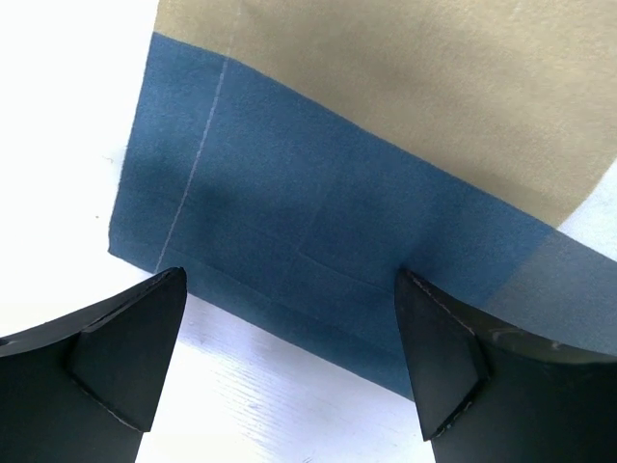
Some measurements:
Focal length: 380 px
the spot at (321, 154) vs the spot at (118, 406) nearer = spot at (118, 406)
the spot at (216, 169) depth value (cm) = 13.8
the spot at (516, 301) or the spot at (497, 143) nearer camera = spot at (497, 143)
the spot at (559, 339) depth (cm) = 14.5
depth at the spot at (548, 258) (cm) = 13.1
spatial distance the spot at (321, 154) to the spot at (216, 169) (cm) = 3.9
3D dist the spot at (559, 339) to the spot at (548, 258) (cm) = 3.8
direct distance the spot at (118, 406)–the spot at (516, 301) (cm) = 13.7
